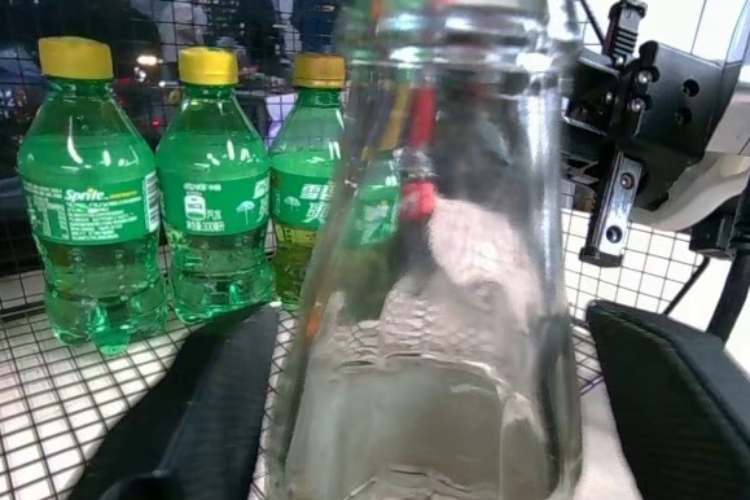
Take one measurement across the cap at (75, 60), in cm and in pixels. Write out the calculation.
Real span ≈ 1.8 cm
Edge pixels: (75, 36), (75, 78)
Apparent span = 78 - 36 = 42 px
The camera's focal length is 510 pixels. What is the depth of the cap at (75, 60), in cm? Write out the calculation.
Distance = focal length · real span / apparent span = 510 · 1.8 / 42 = 21.9 cm
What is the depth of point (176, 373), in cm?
7.0
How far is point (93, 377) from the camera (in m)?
0.258
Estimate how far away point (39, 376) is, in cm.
25.6
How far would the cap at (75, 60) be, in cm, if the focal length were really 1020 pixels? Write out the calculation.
Distance = focal length · real span / apparent span = 1020 · 1.8 / 42 = 43.7 cm
